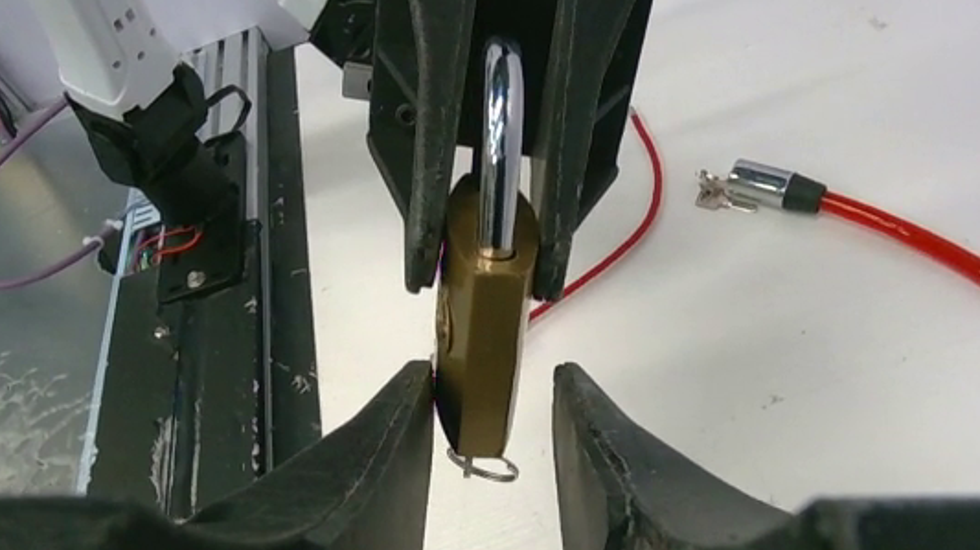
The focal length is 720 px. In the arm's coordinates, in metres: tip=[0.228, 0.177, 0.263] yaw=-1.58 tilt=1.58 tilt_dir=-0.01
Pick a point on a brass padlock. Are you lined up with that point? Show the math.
Brass padlock: pixel (493, 232)
Going straight down, the gripper lands at: (494, 377)
Gap right in the image ≈ 0.009 m
Gap up in the image ≈ 0.003 m
Image right, in the arm's axes = (cos(yaw), sin(yaw)) = (cos(-1.58), sin(-1.58)) = (-0.009, -1.000)
Image up, in the arm's axes = (-sin(yaw), cos(yaw)) = (1.000, -0.009)
Move = gap right × image right + gap up × image up = 0.009 × (-0.009, -1.000) + 0.003 × (1.000, -0.009) = (0.003, -0.009) m
Goal = tip + move = (0.228, 0.177) + (0.003, -0.009) = (0.231, 0.168) m
Distance to move = √(0.003² + (-0.009)²) = 0.009 m
Lined up (within 0.02 m)? 0.009 < 0.02, so yes
